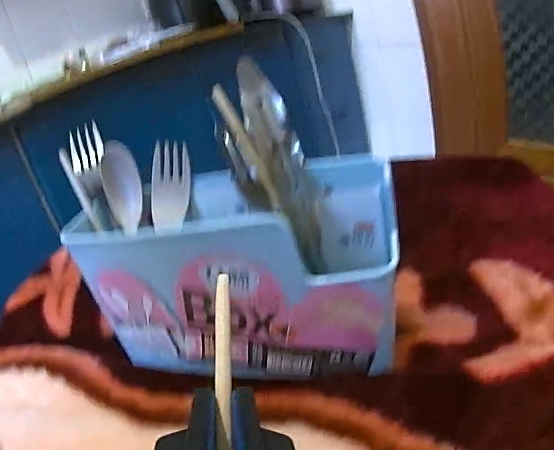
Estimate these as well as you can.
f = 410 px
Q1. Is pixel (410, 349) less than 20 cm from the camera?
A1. no

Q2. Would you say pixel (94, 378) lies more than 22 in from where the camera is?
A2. no

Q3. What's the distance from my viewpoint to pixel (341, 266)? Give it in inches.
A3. 9.9 in

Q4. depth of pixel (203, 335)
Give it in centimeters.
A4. 22.6 cm

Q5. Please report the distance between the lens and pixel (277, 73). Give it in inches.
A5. 46.0 in

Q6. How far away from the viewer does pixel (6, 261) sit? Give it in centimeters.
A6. 65.3 cm

